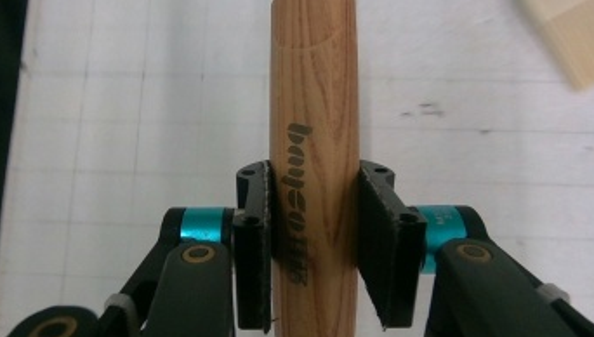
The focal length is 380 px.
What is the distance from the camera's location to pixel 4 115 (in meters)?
0.244

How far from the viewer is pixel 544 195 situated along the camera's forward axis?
0.467 feet

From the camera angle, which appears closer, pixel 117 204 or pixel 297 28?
pixel 297 28

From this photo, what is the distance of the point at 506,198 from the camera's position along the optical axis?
14.2 cm

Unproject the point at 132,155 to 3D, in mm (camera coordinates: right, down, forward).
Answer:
(-63, -5, 141)

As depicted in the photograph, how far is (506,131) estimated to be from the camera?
146 millimetres

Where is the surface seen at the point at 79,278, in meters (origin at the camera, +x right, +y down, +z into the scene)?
(-0.080, 0.041, 0.133)

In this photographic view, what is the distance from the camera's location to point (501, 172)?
143mm

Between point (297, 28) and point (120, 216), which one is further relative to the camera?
point (120, 216)

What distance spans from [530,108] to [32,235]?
0.194 meters

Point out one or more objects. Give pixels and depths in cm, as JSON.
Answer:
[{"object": "wooden handle", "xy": [313, 101], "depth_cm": 8.3}]

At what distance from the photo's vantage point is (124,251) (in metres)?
0.135

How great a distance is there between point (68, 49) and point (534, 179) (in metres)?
0.186

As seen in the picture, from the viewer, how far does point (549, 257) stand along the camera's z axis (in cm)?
13.9

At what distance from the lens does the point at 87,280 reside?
0.436 feet

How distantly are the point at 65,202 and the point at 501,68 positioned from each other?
0.570 ft

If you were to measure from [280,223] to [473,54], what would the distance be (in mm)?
112
